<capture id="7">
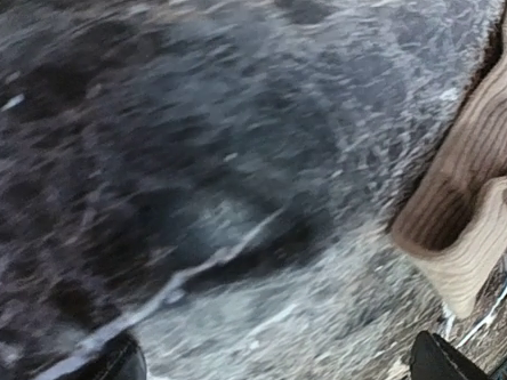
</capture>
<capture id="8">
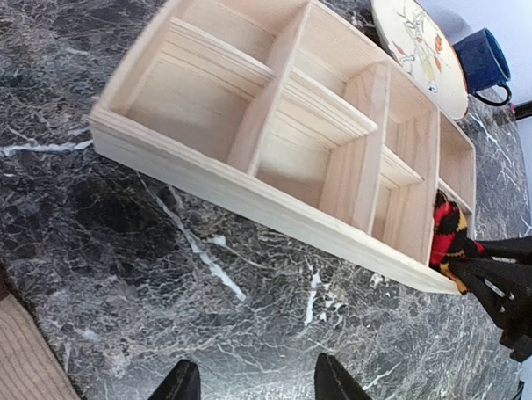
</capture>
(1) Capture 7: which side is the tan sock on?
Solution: Right
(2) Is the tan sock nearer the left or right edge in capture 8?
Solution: Left
